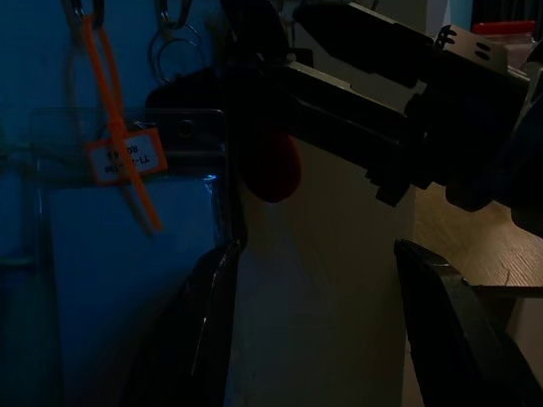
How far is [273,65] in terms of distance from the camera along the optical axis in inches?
5.37

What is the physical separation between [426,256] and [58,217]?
92mm

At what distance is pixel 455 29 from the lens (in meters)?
0.134

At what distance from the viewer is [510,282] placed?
432 millimetres

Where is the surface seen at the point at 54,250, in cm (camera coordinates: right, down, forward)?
(-5.5, 1.2, 10.0)

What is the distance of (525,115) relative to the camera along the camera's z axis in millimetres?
119

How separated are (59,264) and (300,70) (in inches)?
3.70

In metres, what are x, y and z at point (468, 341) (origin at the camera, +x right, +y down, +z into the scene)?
(0.035, 0.025, 0.068)

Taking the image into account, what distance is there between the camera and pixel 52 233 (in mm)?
101

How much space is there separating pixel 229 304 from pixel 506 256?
47.1 cm

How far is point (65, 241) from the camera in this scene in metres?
0.101

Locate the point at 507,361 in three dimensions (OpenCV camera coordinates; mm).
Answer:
(40, 27, 65)

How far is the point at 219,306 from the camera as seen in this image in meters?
0.088

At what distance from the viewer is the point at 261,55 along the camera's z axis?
0.143 metres

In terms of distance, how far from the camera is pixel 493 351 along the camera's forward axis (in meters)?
0.066
